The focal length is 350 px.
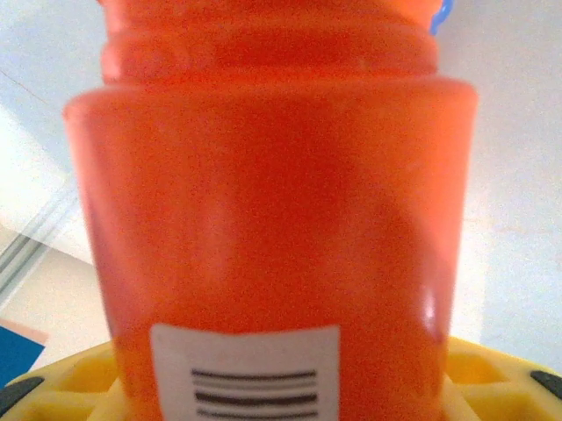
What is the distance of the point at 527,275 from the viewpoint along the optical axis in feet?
0.433

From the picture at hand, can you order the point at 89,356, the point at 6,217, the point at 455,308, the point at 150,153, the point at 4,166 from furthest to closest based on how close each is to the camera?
1. the point at 6,217
2. the point at 4,166
3. the point at 455,308
4. the point at 89,356
5. the point at 150,153

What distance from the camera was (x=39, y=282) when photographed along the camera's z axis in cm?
57.5

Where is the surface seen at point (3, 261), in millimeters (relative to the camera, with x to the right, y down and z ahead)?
(-456, 85, 562)

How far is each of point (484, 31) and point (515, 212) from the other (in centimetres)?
6.2

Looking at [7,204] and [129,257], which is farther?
[7,204]

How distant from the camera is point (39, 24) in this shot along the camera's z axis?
0.115 metres

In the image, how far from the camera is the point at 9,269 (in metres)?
0.563

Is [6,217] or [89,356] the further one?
[6,217]

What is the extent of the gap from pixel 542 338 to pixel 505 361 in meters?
0.142

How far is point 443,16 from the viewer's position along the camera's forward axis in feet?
0.223

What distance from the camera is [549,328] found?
0.161 metres

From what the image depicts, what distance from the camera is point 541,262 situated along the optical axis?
4.81 inches

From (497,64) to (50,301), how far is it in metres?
0.674

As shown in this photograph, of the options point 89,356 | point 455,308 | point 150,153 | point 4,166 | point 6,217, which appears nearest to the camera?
point 150,153

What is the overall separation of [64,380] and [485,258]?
138 millimetres

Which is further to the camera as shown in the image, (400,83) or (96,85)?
(96,85)

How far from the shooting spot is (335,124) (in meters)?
0.042

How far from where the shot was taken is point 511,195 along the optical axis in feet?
0.333

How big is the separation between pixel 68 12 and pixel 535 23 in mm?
124

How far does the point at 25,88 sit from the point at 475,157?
183 millimetres

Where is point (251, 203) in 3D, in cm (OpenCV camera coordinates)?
(-0.4, -0.1, 4.3)

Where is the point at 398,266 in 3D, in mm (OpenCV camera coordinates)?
(17, 8, 49)
